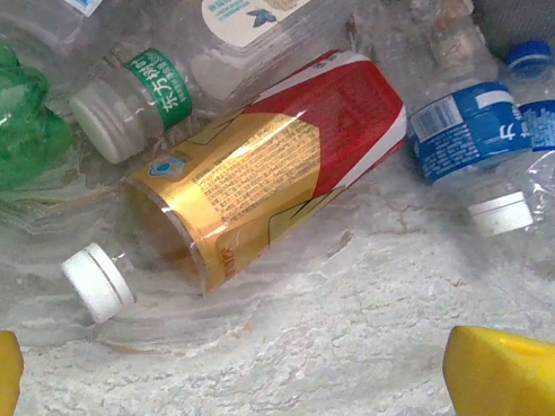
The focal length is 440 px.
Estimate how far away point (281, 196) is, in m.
0.19
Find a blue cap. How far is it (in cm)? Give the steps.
Location: (530, 58)
Edge pixels: (522, 42), (538, 75)
Apparent size = sqrt((538 - 522)^2 + (75 - 42)^2) = 37 px
Physical size: about 2.8 cm
Distance = focal length * physical size / apparent size = 440 * 2.8 / 37 = 33.3 cm
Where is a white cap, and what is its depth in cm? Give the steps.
Location: (91, 272)
Edge pixels: (78, 253), (118, 312)
Apparent size = sqrt((118 - 78)^2 + (312 - 253)^2) = 71 px
Physical size: about 2.9 cm
Distance = focal length * physical size / apparent size = 440 * 2.9 / 71 = 18.0 cm
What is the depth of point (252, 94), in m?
0.23
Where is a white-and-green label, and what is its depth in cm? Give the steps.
Location: (152, 68)
Edge pixels: (142, 53), (184, 117)
Apparent size = sqrt((184 - 142)^2 + (117 - 53)^2) = 77 px
Physical size: about 3.7 cm
Distance = focal length * physical size / apparent size = 440 * 3.7 / 77 = 21.1 cm
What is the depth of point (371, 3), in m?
0.34
